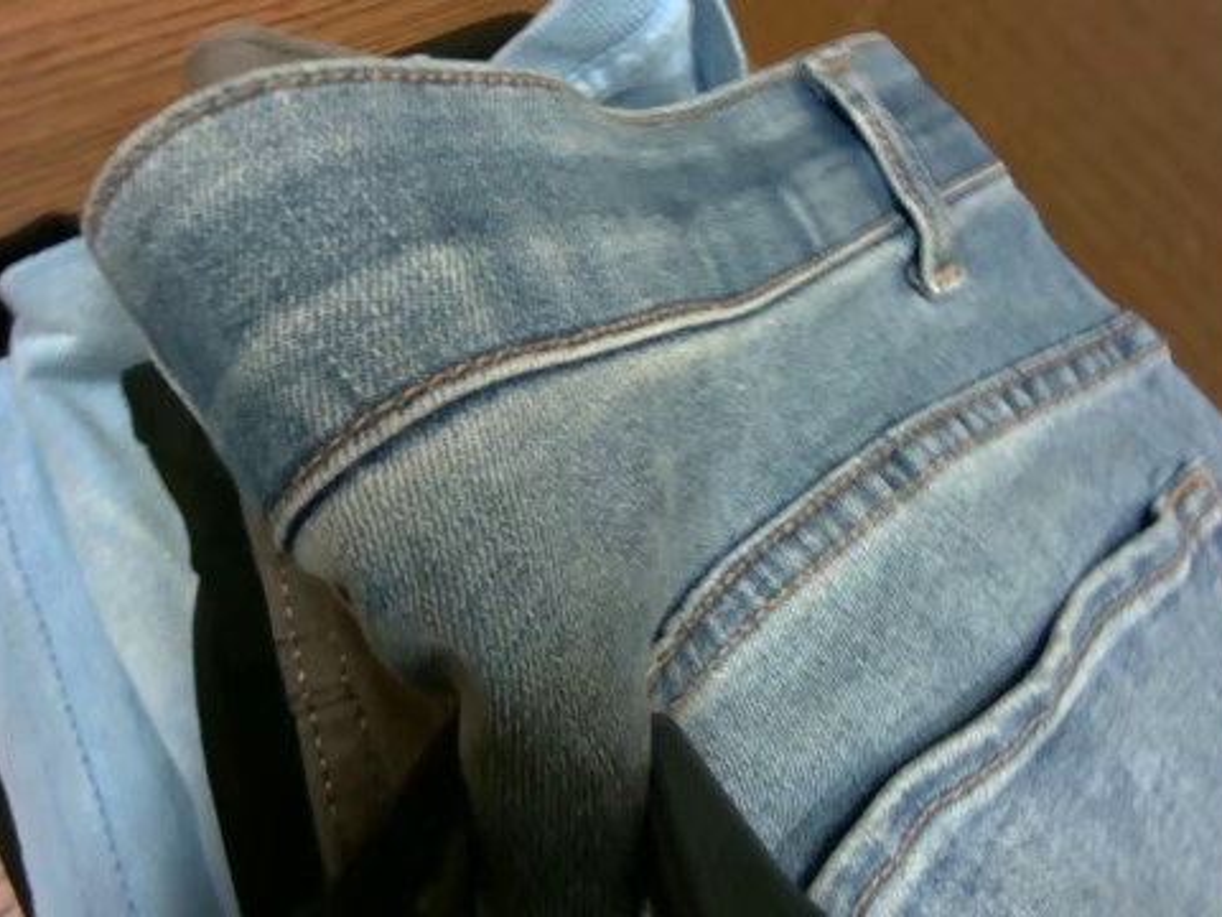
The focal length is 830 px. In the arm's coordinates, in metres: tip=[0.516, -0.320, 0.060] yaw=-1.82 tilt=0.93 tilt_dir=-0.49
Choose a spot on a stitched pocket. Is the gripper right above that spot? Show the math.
Stitched pocket: pixel (1151, 788)
Going straight down, the gripper lands at: (555, 758)
Offset right in the image: about 0.103 m
Offset up in the image: about 0.000 m
Image right, in the arm's axes = (cos(yaw), sin(yaw)) = (cos(-1.82), sin(-1.82)) = (-0.247, -0.969)
Image up, in the arm's axes = (-sin(yaw), cos(yaw)) = (0.969, -0.247)
Move = offset right * image right + offset up * image up = 0.103 * (-0.247, -0.969) + 0.000 * (0.969, -0.247) = (-0.025, -0.100) m
New position = tip + move = (0.516, -0.320) + (-0.025, -0.100) = (0.491, -0.420) m
Length of the move = sqrt((-0.025)^2 + (-0.100)^2) = 0.103 m
Lined up (within 0.02 m)? 0.103 >= 0.02, so no
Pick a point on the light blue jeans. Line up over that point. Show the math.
Light blue jeans: pixel (999, 658)
Going straight down, the gripper lands at: (555, 758)
Offset right in the image: about 0.074 m
Offset up in the image: about 0.019 m
Image right, in the arm's axes = (cos(yaw), sin(yaw)) = (cos(-1.82), sin(-1.82)) = (-0.247, -0.969)
Image up, in the arm's axes = (-sin(yaw), cos(yaw)) = (0.969, -0.247)
Move = offset right * image right + offset up * image up = 0.074 * (-0.247, -0.969) + 0.019 * (0.969, -0.247) = (0.000, -0.076) m
New position = tip + move = (0.516, -0.320) + (0.000, -0.076) = (0.516, -0.396) m
Length of the move = sqrt(0.000^2 + (-0.076)^2) = 0.076 m
Already lined up (within 0.02 m)? 0.076 >= 0.02, so no
